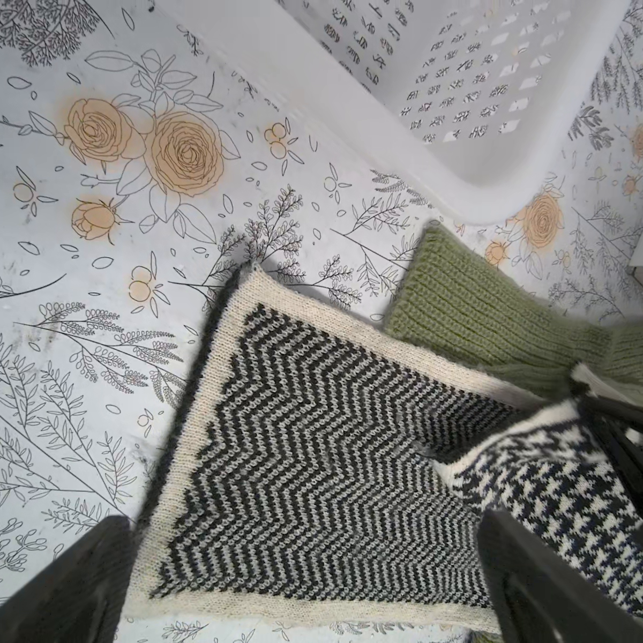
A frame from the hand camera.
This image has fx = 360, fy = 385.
The green knitted cloth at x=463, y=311: left or right of the hand?
=> My answer: right.
Would a 400 mm advance of the TCP along its approach vector fall short of the green knitted cloth?
=> No
